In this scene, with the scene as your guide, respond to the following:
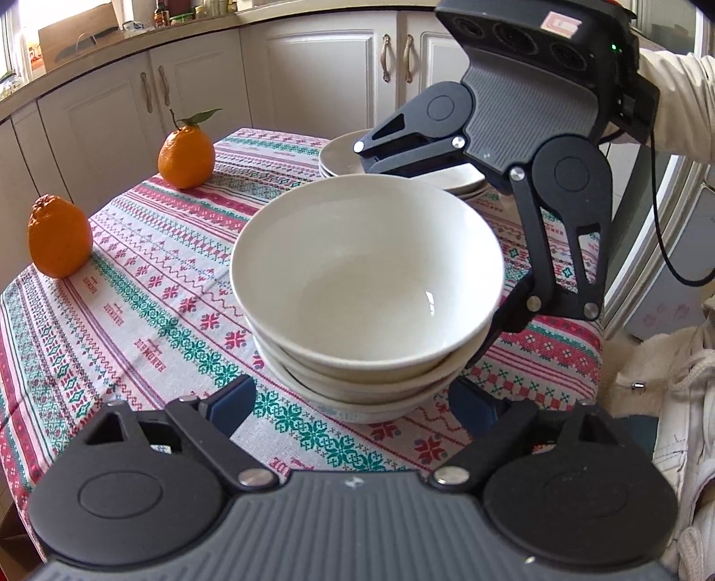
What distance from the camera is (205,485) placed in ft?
0.176

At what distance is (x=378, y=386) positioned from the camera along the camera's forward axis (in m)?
0.111

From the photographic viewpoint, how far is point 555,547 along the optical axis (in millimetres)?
35

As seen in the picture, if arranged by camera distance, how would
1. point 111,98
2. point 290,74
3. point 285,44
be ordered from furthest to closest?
1. point 290,74
2. point 285,44
3. point 111,98

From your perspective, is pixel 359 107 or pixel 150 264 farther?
pixel 359 107

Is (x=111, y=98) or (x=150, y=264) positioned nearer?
(x=150, y=264)

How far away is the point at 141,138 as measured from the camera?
0.806m

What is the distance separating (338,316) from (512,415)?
0.095m

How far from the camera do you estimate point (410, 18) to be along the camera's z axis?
0.622m

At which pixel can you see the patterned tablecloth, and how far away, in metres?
[147, 286], 0.255 metres

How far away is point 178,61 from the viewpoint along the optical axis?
75.4cm

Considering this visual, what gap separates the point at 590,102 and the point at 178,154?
40.8 centimetres

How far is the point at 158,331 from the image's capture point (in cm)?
21.7

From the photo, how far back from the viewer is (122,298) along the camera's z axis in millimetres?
244

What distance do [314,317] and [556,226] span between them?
291 millimetres

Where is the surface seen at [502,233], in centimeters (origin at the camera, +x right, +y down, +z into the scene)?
(14.3, -6.5, 29.5)

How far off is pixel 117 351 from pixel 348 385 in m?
0.202

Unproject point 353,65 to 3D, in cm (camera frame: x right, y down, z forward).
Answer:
(-0.3, -68.1, 79.1)
